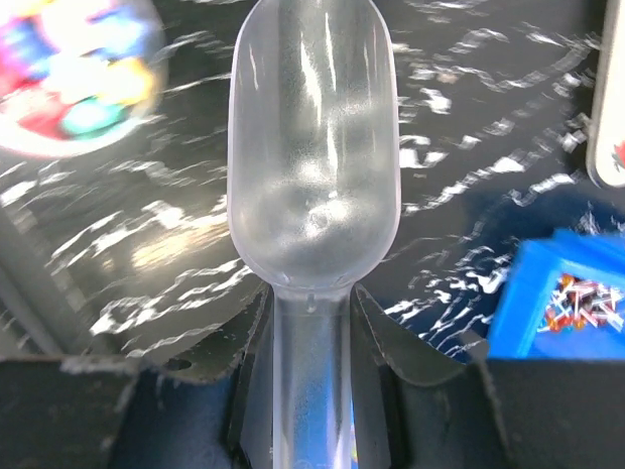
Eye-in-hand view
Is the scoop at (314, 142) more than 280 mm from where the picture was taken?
No
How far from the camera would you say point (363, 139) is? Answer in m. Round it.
0.13 m
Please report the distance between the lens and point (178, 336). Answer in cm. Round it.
31 cm
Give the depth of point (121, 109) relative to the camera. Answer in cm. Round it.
22 cm
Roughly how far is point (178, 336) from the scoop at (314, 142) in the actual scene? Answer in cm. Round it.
23 cm
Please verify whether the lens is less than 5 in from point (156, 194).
No
